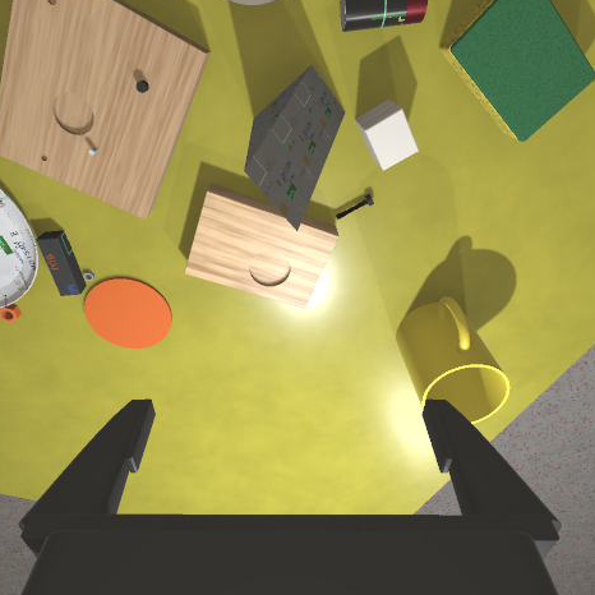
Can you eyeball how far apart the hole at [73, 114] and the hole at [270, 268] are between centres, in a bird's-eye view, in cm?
21.9 centimeters
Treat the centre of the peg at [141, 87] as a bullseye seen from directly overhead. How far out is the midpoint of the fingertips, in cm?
12.7 centimeters
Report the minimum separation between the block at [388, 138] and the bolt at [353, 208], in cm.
3.5 centimeters
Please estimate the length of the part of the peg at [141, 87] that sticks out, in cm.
0.8 centimeters
